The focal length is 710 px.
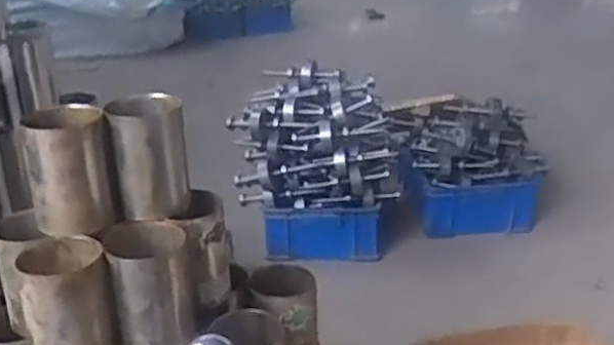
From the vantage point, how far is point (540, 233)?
1.844m

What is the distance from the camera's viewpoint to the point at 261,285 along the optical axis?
38.88 inches

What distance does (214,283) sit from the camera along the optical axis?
913 millimetres

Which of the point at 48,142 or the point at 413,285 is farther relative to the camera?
the point at 413,285

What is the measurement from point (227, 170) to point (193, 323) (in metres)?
0.937

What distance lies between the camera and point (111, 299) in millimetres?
785

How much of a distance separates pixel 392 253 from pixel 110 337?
105.3cm

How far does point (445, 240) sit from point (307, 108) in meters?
0.480

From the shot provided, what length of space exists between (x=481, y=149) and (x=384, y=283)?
0.424 metres

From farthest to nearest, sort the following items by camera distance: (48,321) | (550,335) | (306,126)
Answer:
(306,126), (550,335), (48,321)

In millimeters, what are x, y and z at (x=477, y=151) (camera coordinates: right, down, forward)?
(436, -54, 1823)

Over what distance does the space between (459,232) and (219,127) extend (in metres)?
0.651

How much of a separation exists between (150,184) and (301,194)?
90.2 cm

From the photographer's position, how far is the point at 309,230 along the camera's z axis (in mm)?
1735

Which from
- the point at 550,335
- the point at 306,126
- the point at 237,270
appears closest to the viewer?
the point at 237,270

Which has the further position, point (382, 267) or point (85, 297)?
point (382, 267)

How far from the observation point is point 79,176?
2.641 ft

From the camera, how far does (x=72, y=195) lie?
79.7 cm

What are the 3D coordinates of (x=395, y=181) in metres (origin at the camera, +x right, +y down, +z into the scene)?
(0.230, 0.023, 1.845)

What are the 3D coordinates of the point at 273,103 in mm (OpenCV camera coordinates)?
(-84, -175, 1804)

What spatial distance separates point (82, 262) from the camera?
0.815 meters

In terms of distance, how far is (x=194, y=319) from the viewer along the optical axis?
82.9cm

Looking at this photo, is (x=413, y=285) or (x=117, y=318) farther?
(x=413, y=285)
